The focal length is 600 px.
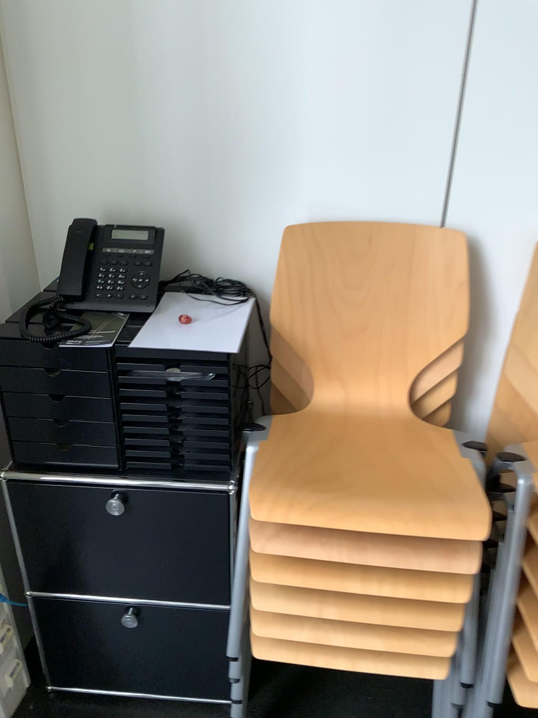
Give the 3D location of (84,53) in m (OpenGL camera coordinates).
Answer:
(-0.40, 0.65, -1.31)

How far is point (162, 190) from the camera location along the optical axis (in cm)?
141

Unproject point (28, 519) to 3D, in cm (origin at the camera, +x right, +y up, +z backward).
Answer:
(-61, -43, -152)

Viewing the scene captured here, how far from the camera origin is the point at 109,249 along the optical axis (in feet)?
4.48

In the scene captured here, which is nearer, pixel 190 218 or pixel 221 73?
pixel 221 73

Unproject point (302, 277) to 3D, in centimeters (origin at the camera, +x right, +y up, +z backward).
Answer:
(8, 17, -134)

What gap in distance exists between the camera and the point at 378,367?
1.37m

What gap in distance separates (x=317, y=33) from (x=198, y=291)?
1.97 feet

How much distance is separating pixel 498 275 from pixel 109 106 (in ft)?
3.15

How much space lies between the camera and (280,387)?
4.74 ft

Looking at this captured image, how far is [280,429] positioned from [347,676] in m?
0.86

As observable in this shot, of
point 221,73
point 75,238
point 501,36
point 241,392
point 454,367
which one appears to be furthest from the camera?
point 241,392

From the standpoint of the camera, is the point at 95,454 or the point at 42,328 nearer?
the point at 42,328

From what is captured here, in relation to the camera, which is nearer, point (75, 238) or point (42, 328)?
point (42, 328)

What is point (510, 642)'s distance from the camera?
120 centimetres

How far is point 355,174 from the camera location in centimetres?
132

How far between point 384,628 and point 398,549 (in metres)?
0.23

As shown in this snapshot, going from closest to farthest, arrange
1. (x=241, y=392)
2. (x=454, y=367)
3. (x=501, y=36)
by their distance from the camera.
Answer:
1. (x=501, y=36)
2. (x=454, y=367)
3. (x=241, y=392)

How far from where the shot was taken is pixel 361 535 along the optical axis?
42.0 inches

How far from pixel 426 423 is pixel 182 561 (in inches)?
24.6

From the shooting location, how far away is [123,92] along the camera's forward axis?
1.33 metres

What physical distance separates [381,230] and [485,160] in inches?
10.1

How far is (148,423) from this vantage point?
1.28 m
